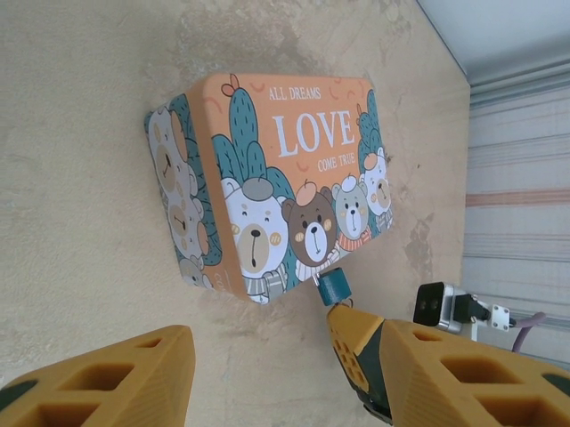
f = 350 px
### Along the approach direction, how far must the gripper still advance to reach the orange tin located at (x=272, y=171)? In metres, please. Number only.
0.125

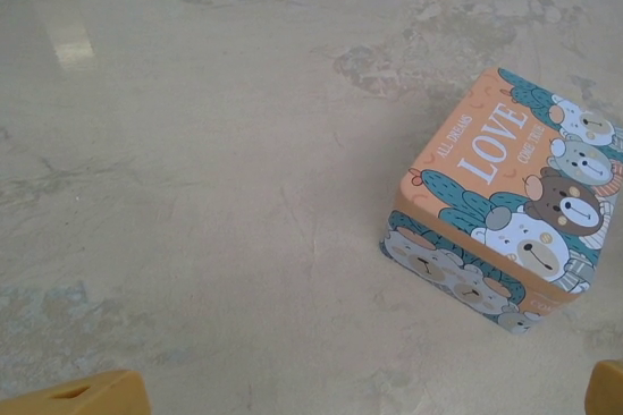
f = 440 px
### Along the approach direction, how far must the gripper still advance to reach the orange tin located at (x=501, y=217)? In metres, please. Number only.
0.181

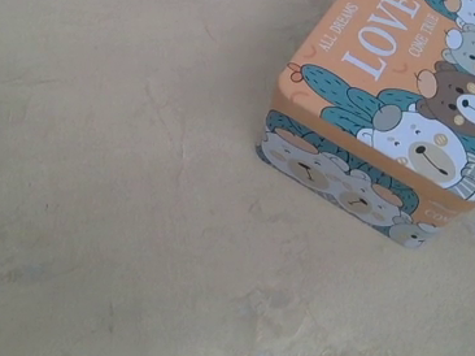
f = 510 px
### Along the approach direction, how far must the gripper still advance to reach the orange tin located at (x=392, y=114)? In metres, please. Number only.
0.187

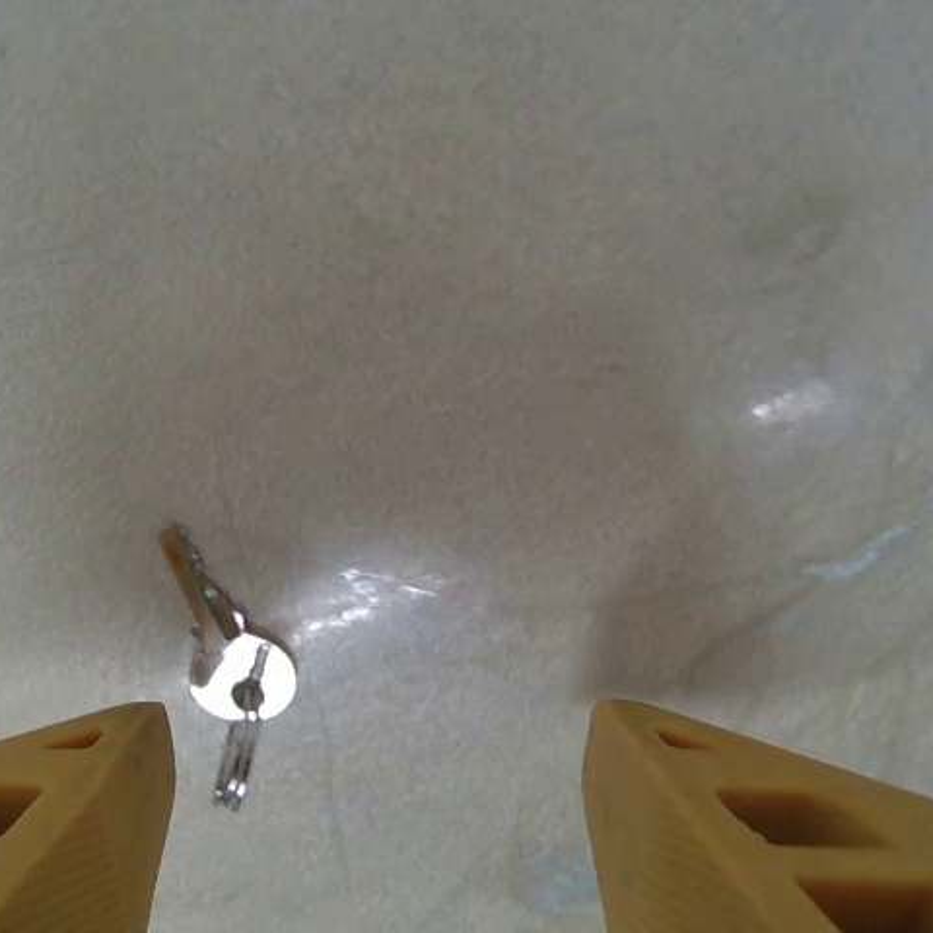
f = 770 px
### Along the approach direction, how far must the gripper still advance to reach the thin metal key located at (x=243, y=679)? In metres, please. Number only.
0.011

